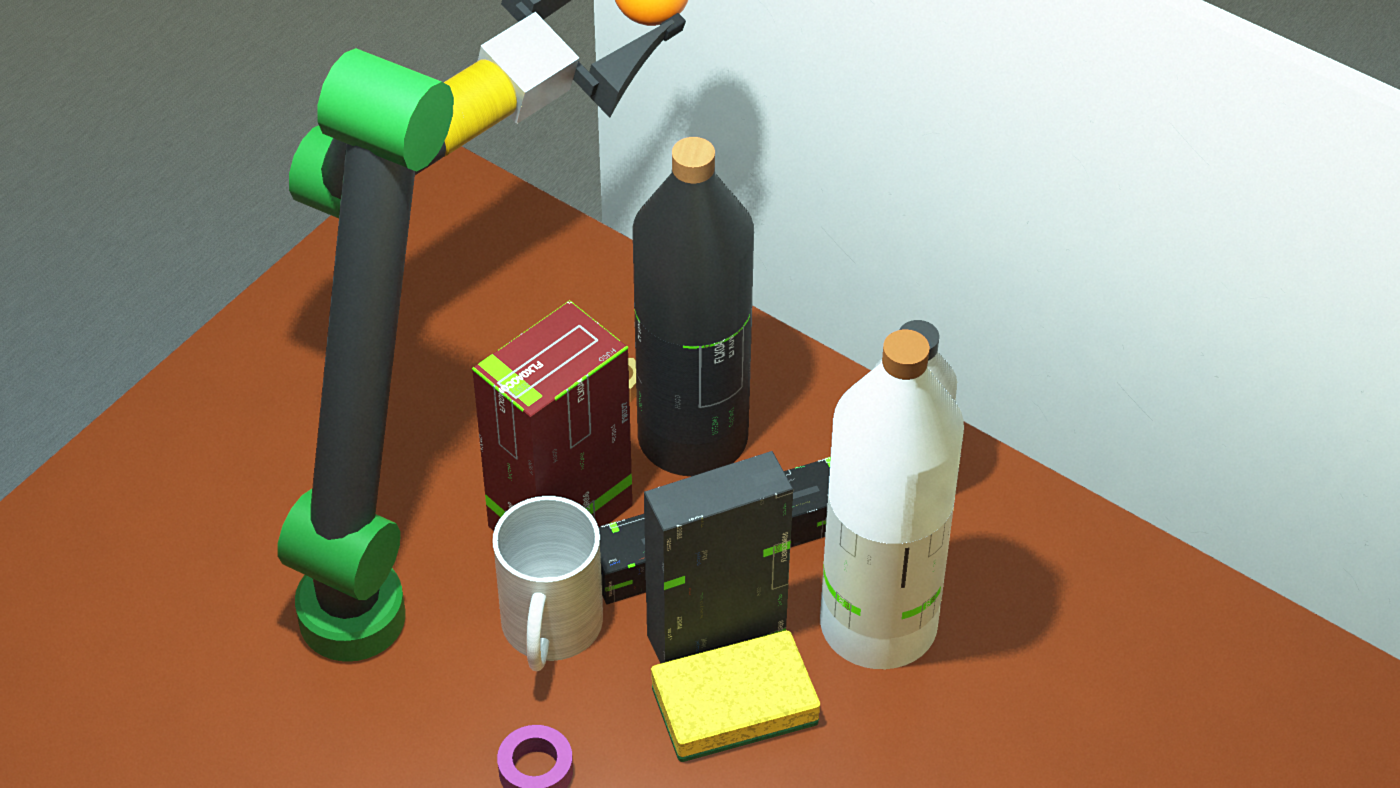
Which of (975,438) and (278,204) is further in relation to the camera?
(278,204)

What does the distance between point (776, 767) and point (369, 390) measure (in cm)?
39.7

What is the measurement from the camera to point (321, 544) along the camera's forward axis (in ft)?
5.869

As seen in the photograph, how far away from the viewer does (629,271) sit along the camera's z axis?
83.39 inches

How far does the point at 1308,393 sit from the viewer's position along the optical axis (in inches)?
83.55

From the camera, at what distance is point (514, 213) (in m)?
2.161

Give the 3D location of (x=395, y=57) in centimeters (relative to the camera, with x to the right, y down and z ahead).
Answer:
(-38.8, -42.9, 323.3)

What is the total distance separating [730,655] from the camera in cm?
183.9

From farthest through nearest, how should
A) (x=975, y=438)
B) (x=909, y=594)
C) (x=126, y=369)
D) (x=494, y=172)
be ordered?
(x=126, y=369) → (x=494, y=172) → (x=975, y=438) → (x=909, y=594)

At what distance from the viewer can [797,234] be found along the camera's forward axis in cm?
242.0

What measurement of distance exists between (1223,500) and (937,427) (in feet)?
2.227

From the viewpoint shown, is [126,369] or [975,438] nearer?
[975,438]

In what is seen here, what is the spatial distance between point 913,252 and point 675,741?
679 millimetres

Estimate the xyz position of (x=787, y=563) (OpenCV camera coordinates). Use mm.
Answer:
(63, 121, 1816)

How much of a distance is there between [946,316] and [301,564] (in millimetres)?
780

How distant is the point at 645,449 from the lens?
78.19 inches

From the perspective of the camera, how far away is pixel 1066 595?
1.908 m

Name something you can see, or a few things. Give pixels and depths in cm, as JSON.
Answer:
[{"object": "box", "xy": [718, 557], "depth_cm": 177.6}]
